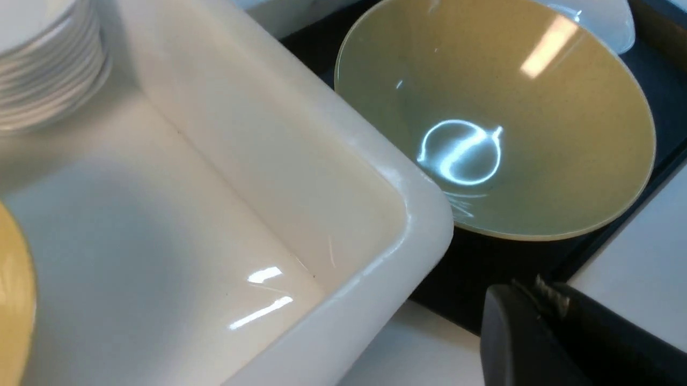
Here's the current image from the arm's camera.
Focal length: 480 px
**What's the camera depth reading for the large white bin located at (418,235)?**
8.0 inches

**is the spot at (396,152) further away than 20 inches from cam**
nope

**Relative to the spot at (178,148), how far back does the spot at (643,45) sit?**
4.2 inches

**What distance is the spot at (618,257) from the camera at?**
14.6 inches

**How far off is the spot at (631,233) from whoever took this picture?**
15.1 inches

